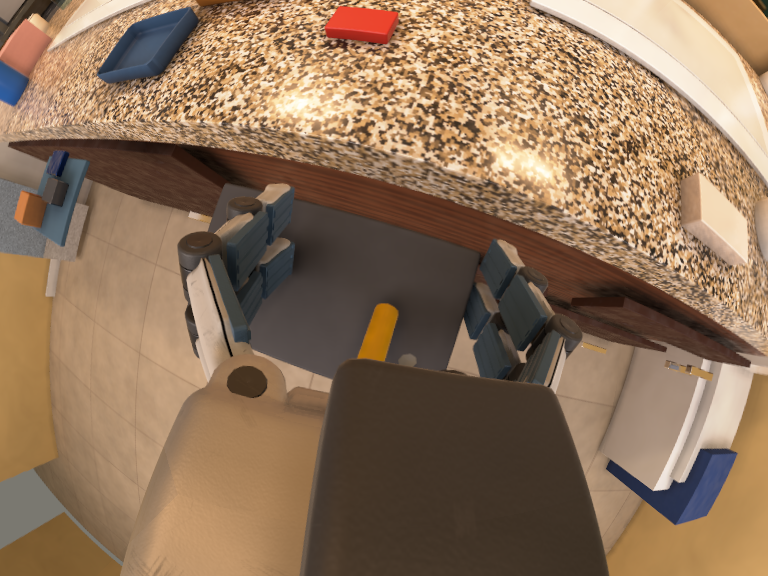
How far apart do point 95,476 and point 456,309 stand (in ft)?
8.637

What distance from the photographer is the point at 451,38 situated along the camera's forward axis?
19.4cm

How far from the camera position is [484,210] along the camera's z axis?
24.1 cm

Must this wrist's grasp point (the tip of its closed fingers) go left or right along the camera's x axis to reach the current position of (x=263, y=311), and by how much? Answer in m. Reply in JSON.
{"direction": "left", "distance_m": 0.068}

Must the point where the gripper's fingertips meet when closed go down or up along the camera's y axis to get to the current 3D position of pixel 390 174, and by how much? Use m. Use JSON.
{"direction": "up", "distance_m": 0.076}

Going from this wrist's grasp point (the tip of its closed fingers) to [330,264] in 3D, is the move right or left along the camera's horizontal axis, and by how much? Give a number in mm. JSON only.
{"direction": "left", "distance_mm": 29}

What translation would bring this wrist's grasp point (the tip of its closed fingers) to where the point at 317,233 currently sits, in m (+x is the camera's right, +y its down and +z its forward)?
(-0.037, -0.016, 0.012)

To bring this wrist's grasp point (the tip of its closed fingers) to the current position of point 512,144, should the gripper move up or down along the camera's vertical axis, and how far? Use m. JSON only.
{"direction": "up", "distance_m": 0.089}

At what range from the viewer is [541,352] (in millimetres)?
86

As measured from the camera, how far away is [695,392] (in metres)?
0.633

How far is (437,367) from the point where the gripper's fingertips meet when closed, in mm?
62

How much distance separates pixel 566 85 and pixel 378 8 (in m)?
0.183

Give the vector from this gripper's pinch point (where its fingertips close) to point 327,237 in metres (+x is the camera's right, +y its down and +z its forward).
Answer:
(-0.031, -0.014, 0.011)

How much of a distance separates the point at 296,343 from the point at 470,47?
0.863 feet

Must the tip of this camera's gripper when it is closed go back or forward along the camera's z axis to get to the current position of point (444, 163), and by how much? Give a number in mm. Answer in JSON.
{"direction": "forward", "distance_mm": 41}

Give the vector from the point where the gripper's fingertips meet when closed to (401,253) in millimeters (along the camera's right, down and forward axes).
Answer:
(8, -4, 10)

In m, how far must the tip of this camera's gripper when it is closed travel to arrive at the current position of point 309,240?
0.045

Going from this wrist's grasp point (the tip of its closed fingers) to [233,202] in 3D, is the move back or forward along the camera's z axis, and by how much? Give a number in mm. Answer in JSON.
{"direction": "back", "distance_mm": 42}

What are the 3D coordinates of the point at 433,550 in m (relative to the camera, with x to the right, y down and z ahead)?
(0.004, 0.021, 0.018)

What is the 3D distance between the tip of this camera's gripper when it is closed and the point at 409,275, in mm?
17
